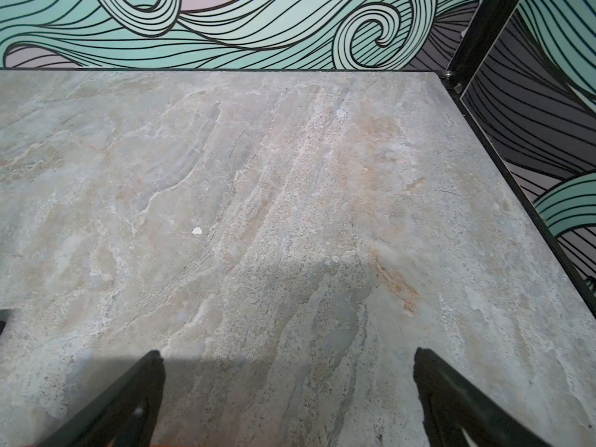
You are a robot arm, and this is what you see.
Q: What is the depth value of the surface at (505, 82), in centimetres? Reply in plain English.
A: The image puts the surface at (505, 82) at a depth of 35.5 centimeters.
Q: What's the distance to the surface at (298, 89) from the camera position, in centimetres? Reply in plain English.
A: The camera sees the surface at (298, 89) at a depth of 34.1 centimeters.
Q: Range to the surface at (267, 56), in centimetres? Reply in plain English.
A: Judging by eye, the surface at (267, 56) is 38.5 centimeters from the camera.
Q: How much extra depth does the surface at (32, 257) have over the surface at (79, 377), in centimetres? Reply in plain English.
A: The depth of the surface at (32, 257) exceeds that of the surface at (79, 377) by 3.8 centimeters.
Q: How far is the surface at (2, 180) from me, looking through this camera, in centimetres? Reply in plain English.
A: The surface at (2, 180) appears at a camera distance of 23.1 centimeters.
